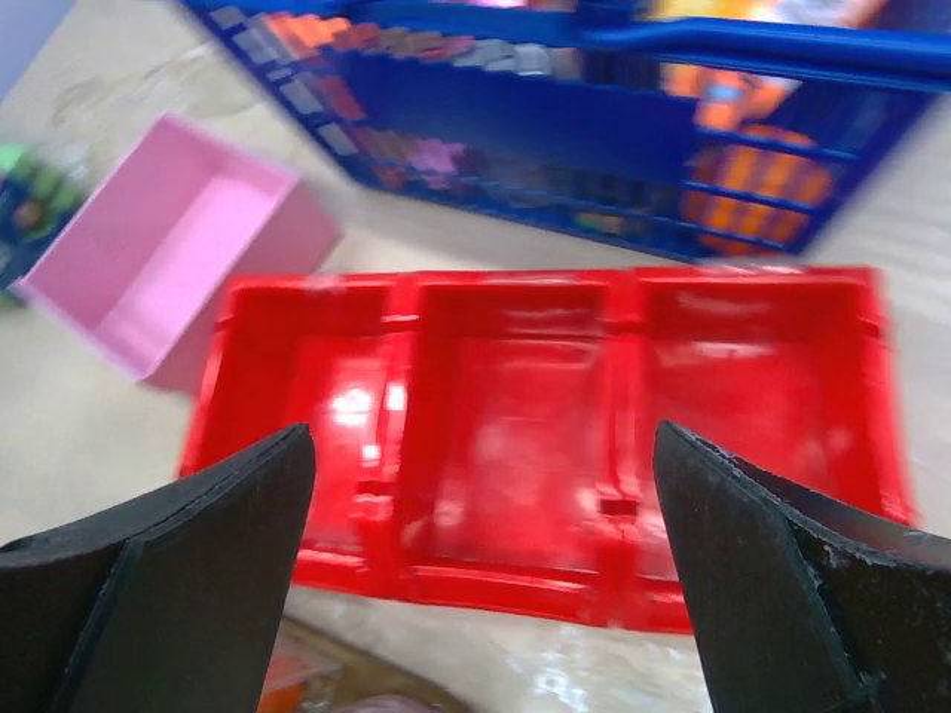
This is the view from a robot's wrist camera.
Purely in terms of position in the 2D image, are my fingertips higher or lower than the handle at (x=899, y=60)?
The fingertips are lower in the 2D image.

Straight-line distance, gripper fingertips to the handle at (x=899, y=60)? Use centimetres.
I'd put it at 16.8 cm.

